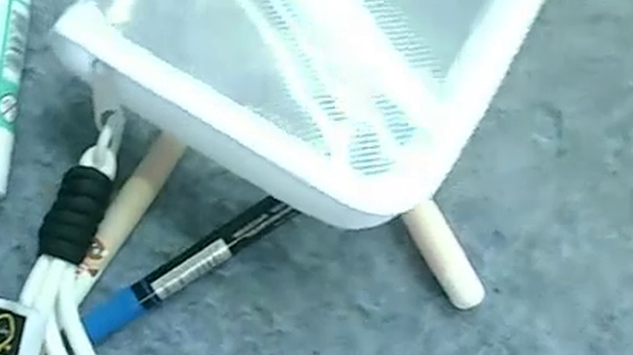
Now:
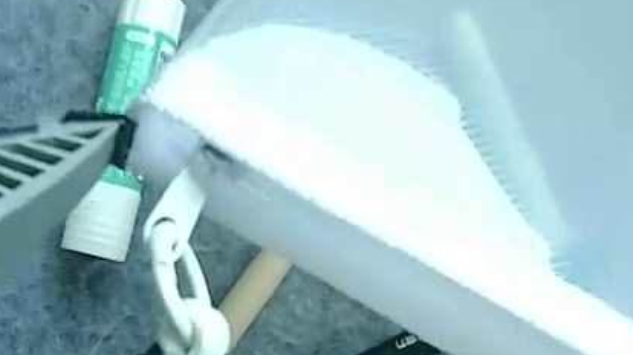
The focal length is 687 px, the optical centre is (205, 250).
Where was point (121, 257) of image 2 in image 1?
[4, 192]
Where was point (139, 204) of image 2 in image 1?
[13, 145]
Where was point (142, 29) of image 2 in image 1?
out of view
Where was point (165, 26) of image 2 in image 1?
out of view
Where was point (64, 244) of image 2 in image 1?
out of view
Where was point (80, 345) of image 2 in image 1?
out of view
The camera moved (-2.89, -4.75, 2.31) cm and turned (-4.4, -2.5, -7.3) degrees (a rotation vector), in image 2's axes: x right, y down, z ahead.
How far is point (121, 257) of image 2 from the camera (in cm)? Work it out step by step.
Same point in image 1: (4, 192)
Lens distortion: small
Without the rotation = (4, 192) rotated by (4.4, 2.5, 7.3) degrees = (46, 116)
Disparity in y = 116 - 257 = -141 px
Pixels from centre = 116 - 250 = -134 px
Depth = (focal length * move down - pixels from centre * move ahead) / disparity = (687 * (-4.75) - (-134) * 2.31) / (-141) = (-3263.25 - (-309.54)) / (-141) = -2953.71 / (-141) = 20.9 cm
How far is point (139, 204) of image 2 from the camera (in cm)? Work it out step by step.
Same point in image 1: (13, 145)
Lens distortion: small
Without the rotation = (13, 145) rotated by (4.4, 2.5, 7.3) degrees = (60, 70)
Disparity in y = 70 - 204 = -134 px
Pixels from centre = 70 - 250 = -180 px
Depth = (focal length * move down - pixels from centre * move ahead) / disparity = (687 * (-4.75) - (-180) * 2.31) / (-134) = (-3263.25 - (-415.8)) / (-134) = -2847.45 / (-134) = 21.2 cm
